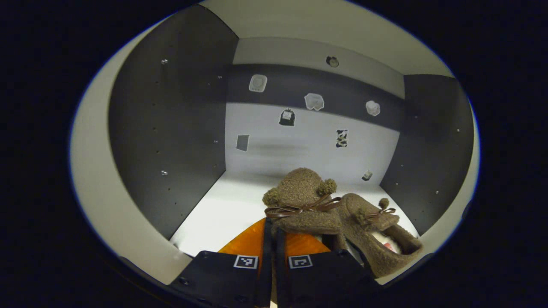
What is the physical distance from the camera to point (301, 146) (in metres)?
0.34

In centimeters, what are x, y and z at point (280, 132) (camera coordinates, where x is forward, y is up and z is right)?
(32.6, 6.7, 1.8)

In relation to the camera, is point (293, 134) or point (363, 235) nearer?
point (363, 235)

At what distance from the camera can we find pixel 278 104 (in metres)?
0.29

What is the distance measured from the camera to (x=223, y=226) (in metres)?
0.20

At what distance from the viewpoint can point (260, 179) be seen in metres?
0.37

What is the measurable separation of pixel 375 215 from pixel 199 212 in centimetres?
29.7

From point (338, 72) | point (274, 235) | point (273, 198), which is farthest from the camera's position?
point (338, 72)

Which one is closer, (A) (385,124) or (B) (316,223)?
(B) (316,223)

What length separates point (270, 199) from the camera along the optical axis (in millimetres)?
149

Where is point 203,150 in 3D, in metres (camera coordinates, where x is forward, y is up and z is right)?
(0.247, 0.014, -0.139)

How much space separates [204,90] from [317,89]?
237 mm

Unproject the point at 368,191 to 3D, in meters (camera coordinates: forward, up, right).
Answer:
(0.324, -0.118, 0.285)

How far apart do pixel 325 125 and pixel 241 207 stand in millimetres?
280

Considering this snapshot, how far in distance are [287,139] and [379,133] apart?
0.855 ft

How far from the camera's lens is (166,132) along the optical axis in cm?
13.6

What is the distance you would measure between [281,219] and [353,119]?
0.31 m

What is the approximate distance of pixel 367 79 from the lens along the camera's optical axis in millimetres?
228

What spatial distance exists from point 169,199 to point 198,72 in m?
0.23

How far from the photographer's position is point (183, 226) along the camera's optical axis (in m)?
0.17

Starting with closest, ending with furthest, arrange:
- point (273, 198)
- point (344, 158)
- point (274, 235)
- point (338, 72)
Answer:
1. point (274, 235)
2. point (273, 198)
3. point (338, 72)
4. point (344, 158)

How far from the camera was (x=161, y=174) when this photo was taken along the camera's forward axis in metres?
0.14
